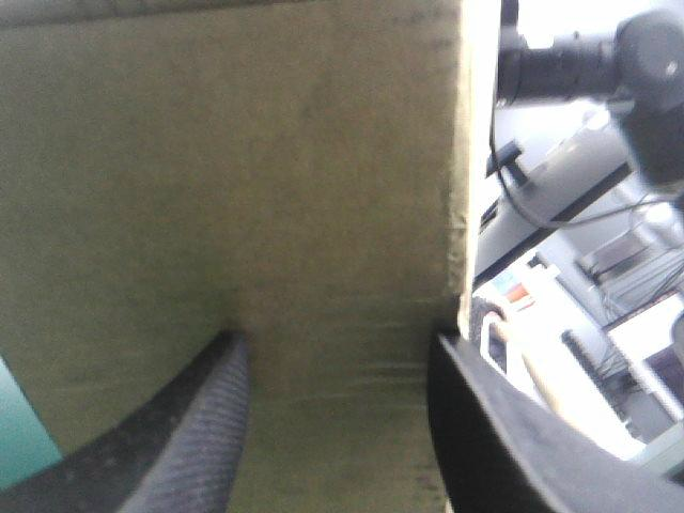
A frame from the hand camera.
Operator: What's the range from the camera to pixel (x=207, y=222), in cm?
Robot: 10.5
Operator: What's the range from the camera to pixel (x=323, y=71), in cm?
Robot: 9.0
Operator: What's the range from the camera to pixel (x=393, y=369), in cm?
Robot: 11.9
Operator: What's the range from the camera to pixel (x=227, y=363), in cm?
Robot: 9.8
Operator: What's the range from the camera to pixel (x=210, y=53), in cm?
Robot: 9.0
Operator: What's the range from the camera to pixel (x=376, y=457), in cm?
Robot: 13.1
